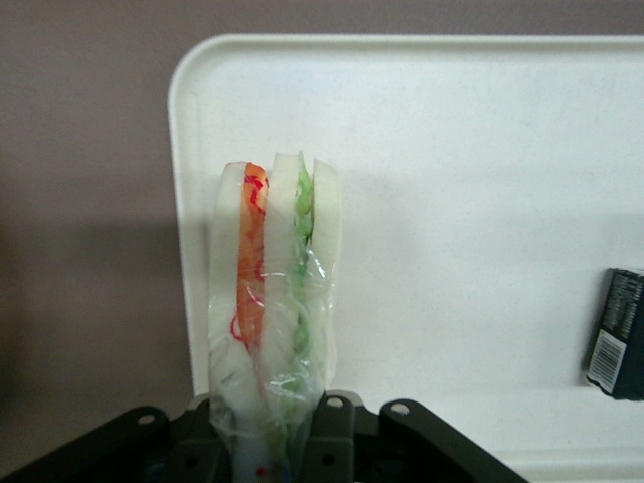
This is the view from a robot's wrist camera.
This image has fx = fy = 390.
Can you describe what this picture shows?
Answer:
A black gripper is at a sandwich in clear wrapping over a white tray, with a small black package off to the right.
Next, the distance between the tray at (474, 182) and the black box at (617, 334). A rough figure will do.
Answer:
5 inches.
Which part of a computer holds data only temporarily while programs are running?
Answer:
RAM
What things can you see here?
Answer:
A wrapped sandwich, a white tray, a black package and a black gripper
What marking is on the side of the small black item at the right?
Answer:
It has a white label with a barcode on it.
